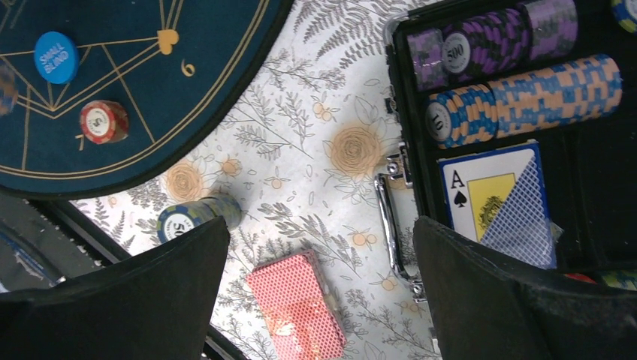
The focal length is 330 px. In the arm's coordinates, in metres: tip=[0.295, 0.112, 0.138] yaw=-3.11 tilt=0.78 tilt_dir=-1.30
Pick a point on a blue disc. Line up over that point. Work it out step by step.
Blue disc: pixel (56, 58)
Spot straight below the gripper: (358, 185)
Gap right in the image: about -0.301 m
Gap up in the image: about 0.124 m
Image right, in the arm's axes = (cos(yaw), sin(yaw)) = (cos(-3.11), sin(-3.11)) = (-1.000, -0.032)
Image up, in the arm's axes = (-sin(yaw), cos(yaw)) = (0.032, -1.000)
Move = gap right * image right + gap up * image up = -0.301 * (-1.000, -0.032) + 0.124 * (0.032, -1.000) = (0.305, -0.114) m
Goal = tip + move = (0.295, 0.112) + (0.305, -0.114) = (0.600, -0.002) m
Length of the move = sqrt(0.305^2 + (-0.114)^2) = 0.326 m
Lined up before moving (within 0.02 m)? 0.326 >= 0.02, so no
